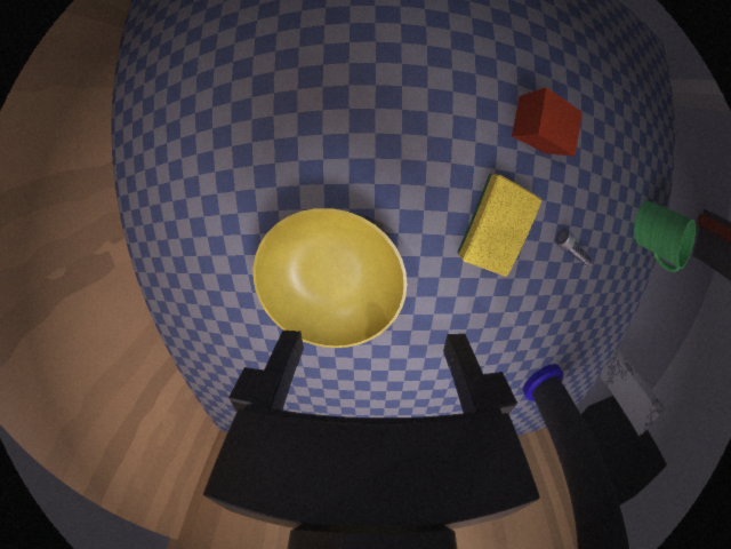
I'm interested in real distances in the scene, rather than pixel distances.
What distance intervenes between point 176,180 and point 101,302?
225 millimetres

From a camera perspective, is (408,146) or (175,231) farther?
(175,231)

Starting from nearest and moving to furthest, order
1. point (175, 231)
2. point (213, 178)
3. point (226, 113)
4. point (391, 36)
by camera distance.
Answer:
point (391, 36) → point (226, 113) → point (213, 178) → point (175, 231)

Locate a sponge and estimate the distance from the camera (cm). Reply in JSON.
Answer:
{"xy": [499, 225], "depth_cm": 22.9}

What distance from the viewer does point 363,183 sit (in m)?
0.240

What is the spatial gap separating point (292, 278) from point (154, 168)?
0.250 metres

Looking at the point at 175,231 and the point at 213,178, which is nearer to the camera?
the point at 213,178

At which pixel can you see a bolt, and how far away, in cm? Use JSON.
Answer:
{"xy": [570, 244], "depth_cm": 23.1}

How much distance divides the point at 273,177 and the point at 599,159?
1.356 ft

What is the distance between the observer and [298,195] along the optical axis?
24.6 cm

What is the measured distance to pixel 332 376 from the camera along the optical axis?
1.191ft

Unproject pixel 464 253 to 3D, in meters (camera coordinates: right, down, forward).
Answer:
(0.105, -0.022, 0.249)

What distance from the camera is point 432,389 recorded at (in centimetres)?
37.4

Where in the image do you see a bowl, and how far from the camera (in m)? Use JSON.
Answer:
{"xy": [330, 277], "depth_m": 0.283}

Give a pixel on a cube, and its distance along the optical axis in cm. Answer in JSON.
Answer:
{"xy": [547, 122], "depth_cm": 15.5}

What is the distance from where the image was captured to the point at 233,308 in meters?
0.313

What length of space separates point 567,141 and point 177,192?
441mm

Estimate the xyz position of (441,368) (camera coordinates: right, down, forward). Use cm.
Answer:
(11.6, 14.4, 35.1)

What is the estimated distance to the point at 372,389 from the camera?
374 millimetres

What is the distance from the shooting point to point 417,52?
6.90 inches

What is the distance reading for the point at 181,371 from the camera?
0.394 metres
